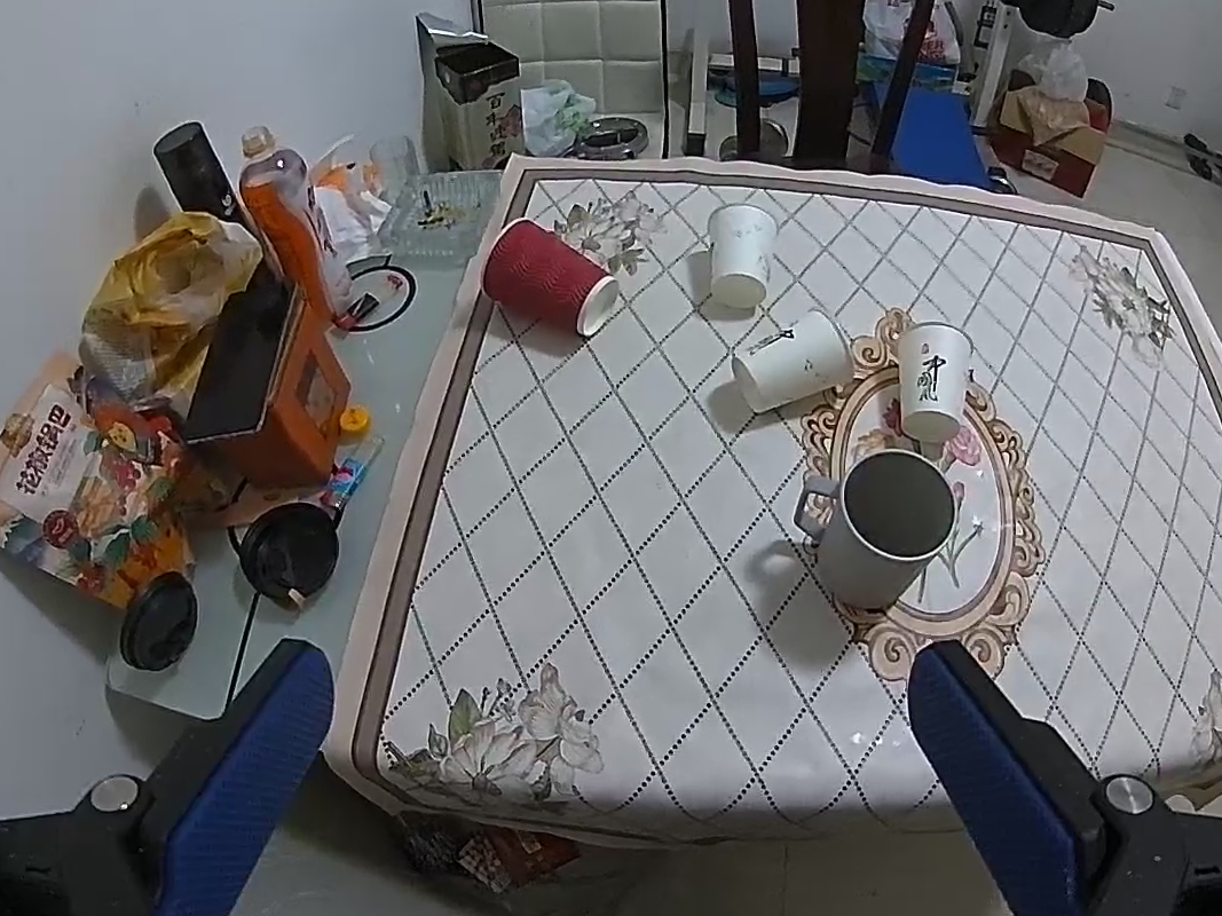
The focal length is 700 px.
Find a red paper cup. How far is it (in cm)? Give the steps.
Position in the image: (546, 277)
Opposite edges: (525, 321), (573, 247)
Size in pixels = √((573 - 525)² + (321 - 247)²) = 88 px
True size ≈ 8.3 cm
Distance from the camera = focal length × true size / size in pixels = 700 × 8.3 / 88 = 66.0 cm
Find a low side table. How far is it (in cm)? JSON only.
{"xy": [389, 378], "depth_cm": 65.2}
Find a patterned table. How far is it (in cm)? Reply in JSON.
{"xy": [613, 578], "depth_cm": 52.3}
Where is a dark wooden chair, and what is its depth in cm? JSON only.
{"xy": [826, 38], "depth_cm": 116.7}
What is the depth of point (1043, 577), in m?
0.496
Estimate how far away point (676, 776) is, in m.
0.436
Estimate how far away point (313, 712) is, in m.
0.102
